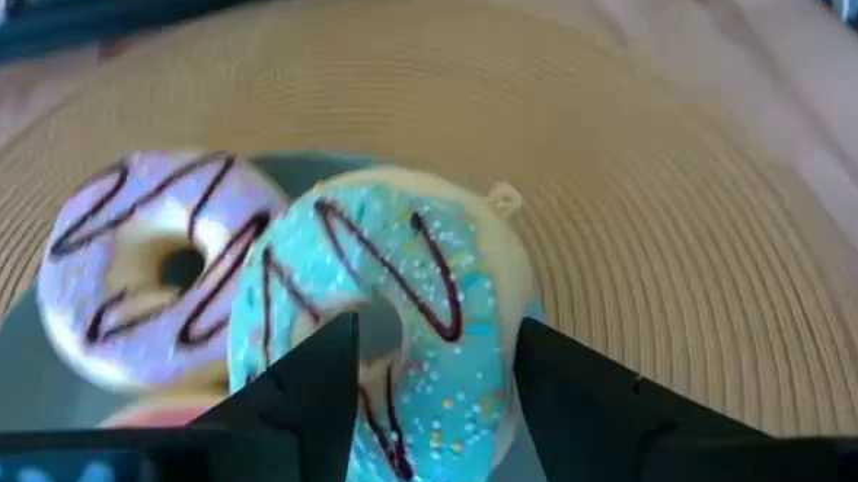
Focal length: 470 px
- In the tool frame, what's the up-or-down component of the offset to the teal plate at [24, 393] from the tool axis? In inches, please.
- down: 2.3 in
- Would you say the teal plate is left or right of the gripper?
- left
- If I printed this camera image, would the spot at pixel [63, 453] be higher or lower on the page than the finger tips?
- lower
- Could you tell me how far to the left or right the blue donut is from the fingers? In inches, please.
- left: 0.7 in
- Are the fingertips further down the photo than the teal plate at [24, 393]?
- no
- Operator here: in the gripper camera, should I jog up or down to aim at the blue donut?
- up
